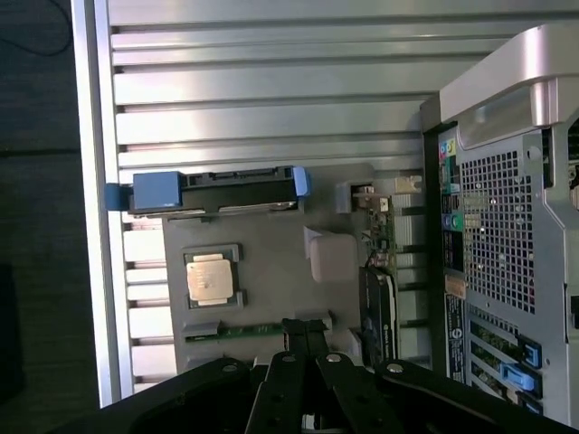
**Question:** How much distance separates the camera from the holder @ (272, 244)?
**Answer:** Roughly 361 mm from the viewpoint.

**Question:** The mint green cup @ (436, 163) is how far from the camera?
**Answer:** I don't see a mint green cup.

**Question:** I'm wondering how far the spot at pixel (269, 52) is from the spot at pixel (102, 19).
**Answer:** Somewhere around 171 mm.

